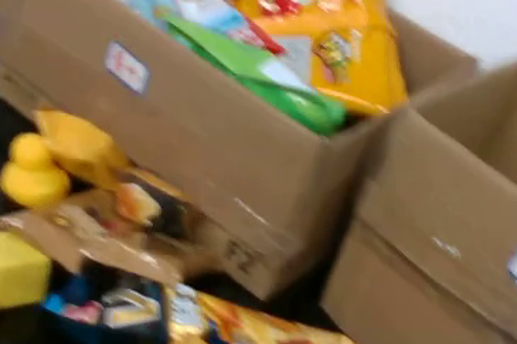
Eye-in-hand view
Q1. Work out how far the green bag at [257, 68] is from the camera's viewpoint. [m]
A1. 0.546 metres

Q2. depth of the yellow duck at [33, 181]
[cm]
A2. 61.5 centimetres

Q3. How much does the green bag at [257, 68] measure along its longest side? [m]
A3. 0.126 metres

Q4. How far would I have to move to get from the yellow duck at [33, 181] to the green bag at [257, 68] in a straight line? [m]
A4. 0.188 metres

